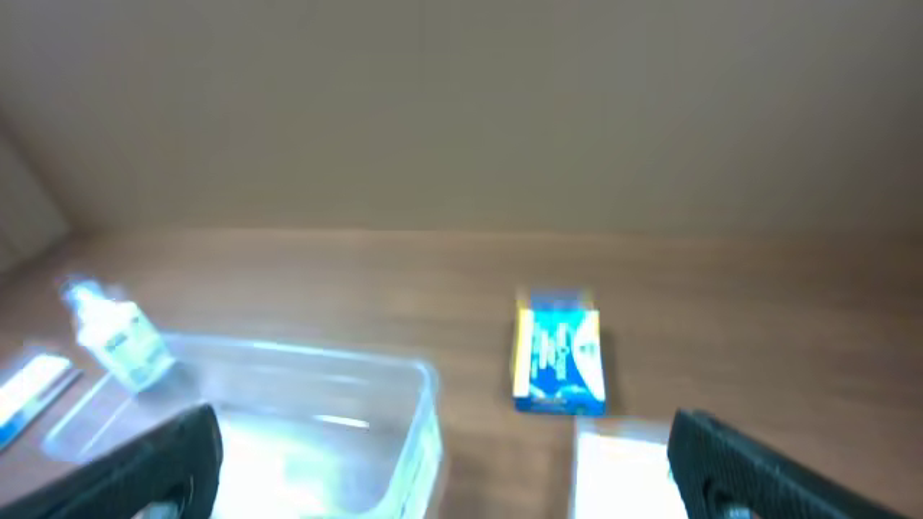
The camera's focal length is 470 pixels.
Prompt: So how far away from us is the blue-yellow box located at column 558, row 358 in this picture? Use millimeters. No need to be exact. Digits only.
Response: 460

Prompt: Left or right: which way must the jaws travel to line up with the blue-yellow box?
Response: right

